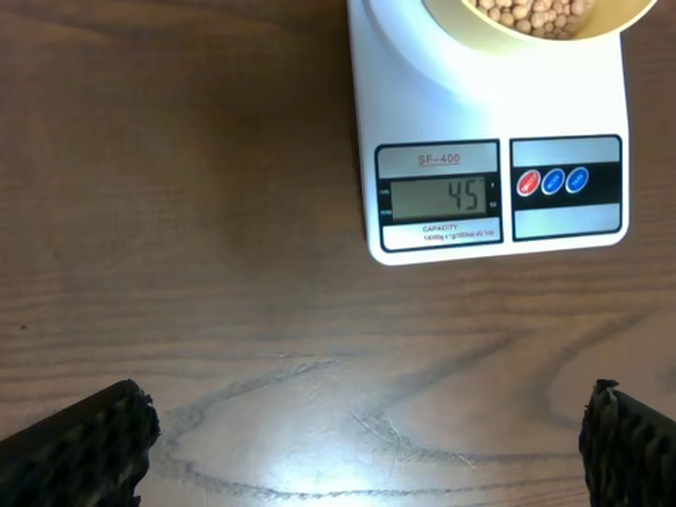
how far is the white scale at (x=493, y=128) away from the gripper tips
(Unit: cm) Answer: Approx. 18.8cm.
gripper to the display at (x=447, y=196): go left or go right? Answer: Right.
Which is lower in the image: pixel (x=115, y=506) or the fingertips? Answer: Pixel (x=115, y=506).
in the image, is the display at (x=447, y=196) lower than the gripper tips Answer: No.
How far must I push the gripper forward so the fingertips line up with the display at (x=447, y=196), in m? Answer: Approx. 0.159m.
